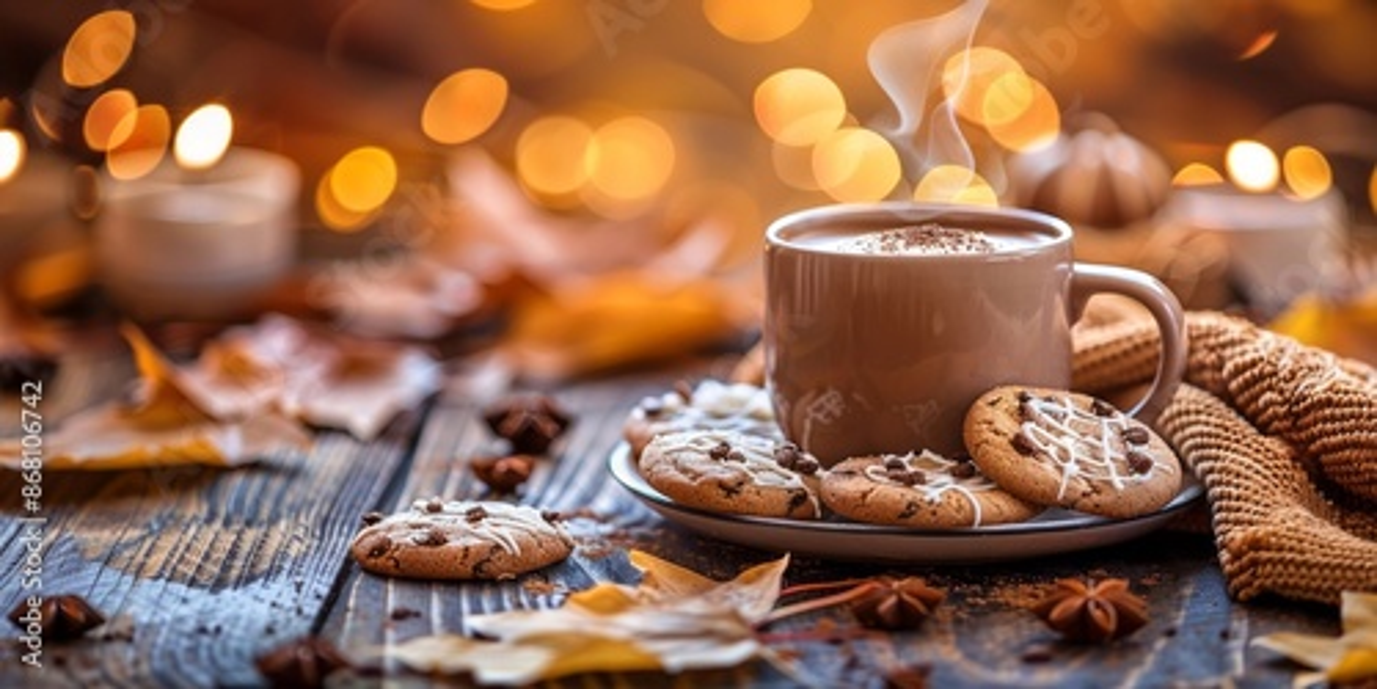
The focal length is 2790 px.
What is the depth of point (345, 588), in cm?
81.6
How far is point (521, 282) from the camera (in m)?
1.173
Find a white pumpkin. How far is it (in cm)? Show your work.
Pixel: (1094, 177)
Edge pixels: (1012, 175), (1169, 180)
Span in pixels = sqrt((1169 - 1012)^2 + (180 - 175)^2) = 157 px
Actual span ≈ 6.7 cm
Distance = focal length * actual span / span in pixels = 2790 * 6.7 / 157 = 119.1 cm
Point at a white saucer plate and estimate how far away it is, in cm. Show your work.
Pixel: (901, 538)
Edge pixels: (615, 478), (1188, 505)
Span in pixels = sqrt((1188 - 615)^2 + (505 - 478)^2) = 574 px
Actual span ≈ 16.6 cm
Distance = focal length * actual span / span in pixels = 2790 * 16.6 / 574 = 80.7 cm
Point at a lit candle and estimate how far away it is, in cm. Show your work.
Pixel: (199, 227)
Edge pixels: (117, 301), (279, 155)
Span in pixels = sqrt((279 - 117)^2 + (301 - 155)^2) = 218 px
Actual span ≈ 9.3 cm
Distance = focal length * actual span / span in pixels = 2790 * 9.3 / 218 = 119.0 cm
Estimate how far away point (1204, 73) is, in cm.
155.2
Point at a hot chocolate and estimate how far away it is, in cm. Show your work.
Pixel: (921, 321)
Edge pixels: (766, 348), (1163, 288)
Span in pixels = sqrt((1163 - 766)^2 + (348 - 288)^2) = 402 px
Actual span ≈ 12.2 cm
Distance = focal length * actual span / span in pixels = 2790 * 12.2 / 402 = 84.7 cm
